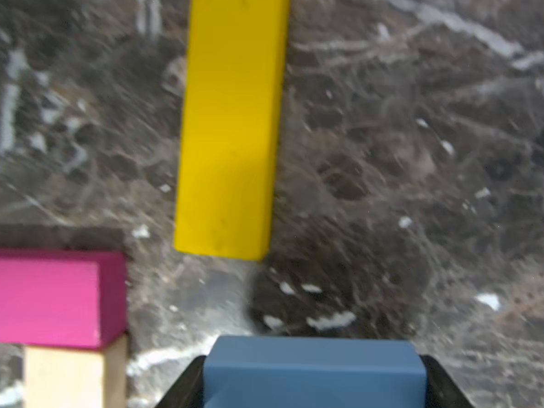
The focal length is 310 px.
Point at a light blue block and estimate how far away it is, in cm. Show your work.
Position in the image: (302, 397)
Opposite edges: (204, 397), (425, 397)
Apparent size = 425 − 204 = 221 px
True size ≈ 6.0 cm
Distance = focal length × true size / apparent size = 310 × 6.0 / 221 = 8.4 cm
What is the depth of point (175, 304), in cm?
12.0
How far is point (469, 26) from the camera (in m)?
0.110
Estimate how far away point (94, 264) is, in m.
0.106
